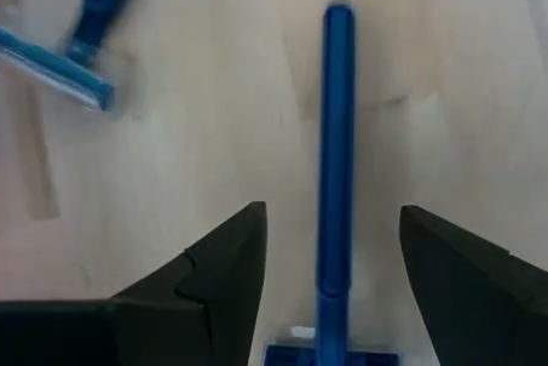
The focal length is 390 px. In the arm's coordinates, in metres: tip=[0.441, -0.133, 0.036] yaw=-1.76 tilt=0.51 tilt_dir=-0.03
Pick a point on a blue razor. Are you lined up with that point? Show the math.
Blue razor: pixel (339, 160)
Where the gripper would land: (334, 220)
Offset right in the picture: about 0.001 m
Offset up in the picture: about 0.016 m
Picture right, in the arm's axes = (cos(yaw), sin(yaw)) = (cos(-1.76), sin(-1.76)) = (-0.188, -0.982)
Picture up, in the arm's axes = (-sin(yaw), cos(yaw)) = (0.982, -0.188)
Move = offset right * picture right + offset up * picture up = 0.001 * (-0.188, -0.982) + 0.016 * (0.982, -0.188) = (0.016, -0.004) m
Goal = tip + move = (0.441, -0.133) + (0.016, -0.004) = (0.457, -0.137) m
Distance to move = sqrt(0.016^2 + (-0.004)^2) = 0.016 m
Lined up (within 0.02 m)? 0.016 < 0.02, so yes
